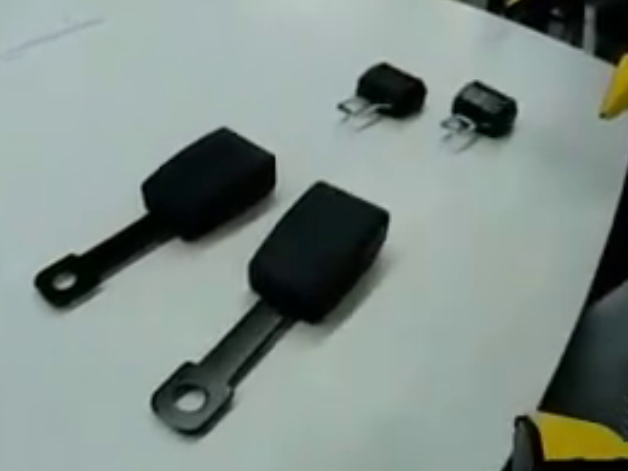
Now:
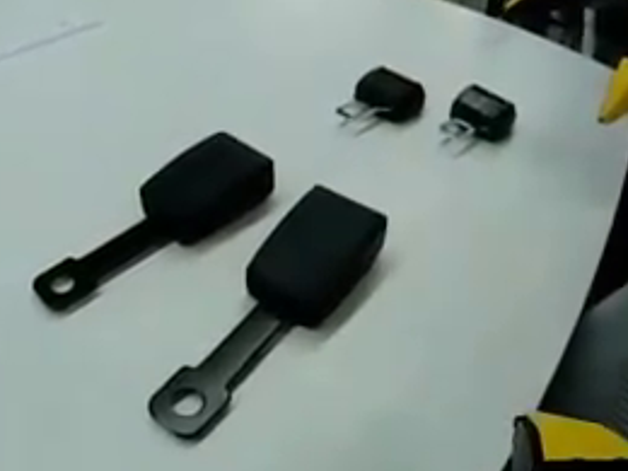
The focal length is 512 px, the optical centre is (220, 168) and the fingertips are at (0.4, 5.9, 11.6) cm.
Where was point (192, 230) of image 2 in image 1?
[194, 226]
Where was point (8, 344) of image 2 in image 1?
[9, 341]
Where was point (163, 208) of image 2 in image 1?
[164, 204]
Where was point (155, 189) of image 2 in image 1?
[157, 185]
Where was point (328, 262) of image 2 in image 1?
[330, 258]
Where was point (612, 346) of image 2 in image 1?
[613, 343]
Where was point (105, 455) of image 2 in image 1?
[105, 453]
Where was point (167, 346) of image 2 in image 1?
[169, 342]
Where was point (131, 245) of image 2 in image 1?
[133, 240]
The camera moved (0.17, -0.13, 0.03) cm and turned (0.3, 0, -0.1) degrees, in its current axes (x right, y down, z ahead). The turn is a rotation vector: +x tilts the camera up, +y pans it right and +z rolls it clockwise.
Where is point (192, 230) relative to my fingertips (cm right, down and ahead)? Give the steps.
In image 1: (194, 226)
Lens distortion: small
With the camera's turn undone = (194, 226) rotated by (-0.3, 0, 0.1) degrees = (194, 229)
Disparity in x = 194 - 192 = 2 px, too small to triangulate
Estimated depth ≈ 28.6 cm
Right of the camera = (x - centre x) · depth / focal length = (192 - 220) · 28.6 / 512 = -1.6 cm
Down from the camera = (y - centre y) · depth / focal length = (230 - 168) · 28.6 / 512 = 3.5 cm
Offset = (right, down, depth) - fingertips = (-1.6, 3.5, 28.6) - (0.4, 5.9, 11.6) = (-2.0, -2.4, 17.0) cm
Between the fingers? no
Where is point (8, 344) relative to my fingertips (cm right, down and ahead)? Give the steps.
In image 1: (9, 341)
Lens distortion: too large to triangulate
Estimated depth ≈ 23.4 cm
Right of the camera ≈ -10.8 cm
Down from the camera ≈ 8.9 cm
Offset = (right, down, depth) - fingertips = (-10.8, 8.9, 23.4) - (0.4, 5.9, 11.6) = (-11.2, 3.0, 11.8) cm
Between the fingers? no
